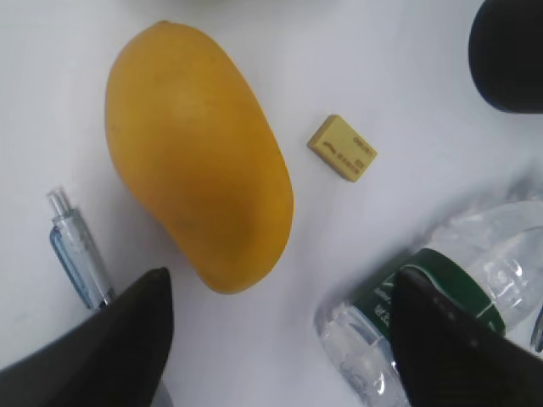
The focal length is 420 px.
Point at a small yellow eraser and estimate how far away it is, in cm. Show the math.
Position in the image: (336, 143)
Endpoints: (320, 128), (365, 168)
Apparent size = √((365 - 320)² + (168 - 128)²) = 60 px
Physical size ≈ 3.3 cm
Distance from the camera = focal length × physical size / apparent size = 420 × 3.3 / 60 = 23.1 cm
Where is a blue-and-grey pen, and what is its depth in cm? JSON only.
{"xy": [72, 242], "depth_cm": 19.1}
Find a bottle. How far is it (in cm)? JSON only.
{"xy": [481, 259], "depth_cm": 21.6}
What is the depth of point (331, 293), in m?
0.24
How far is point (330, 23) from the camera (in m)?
0.22
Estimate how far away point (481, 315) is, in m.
0.20
